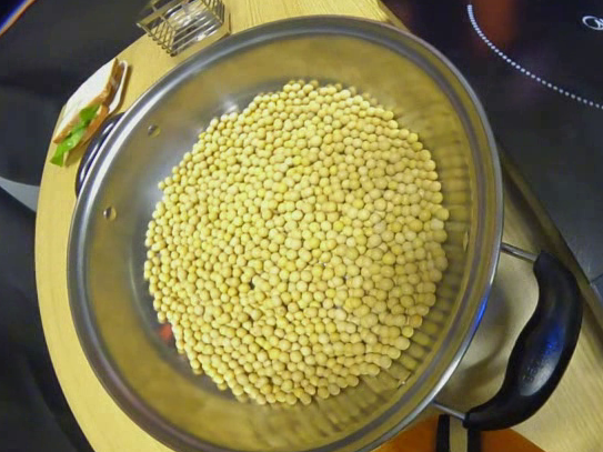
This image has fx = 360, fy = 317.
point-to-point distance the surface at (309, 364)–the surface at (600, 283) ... 14.6 centimeters
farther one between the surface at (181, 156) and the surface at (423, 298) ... the surface at (181, 156)
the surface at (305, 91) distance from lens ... 22.1 centimeters
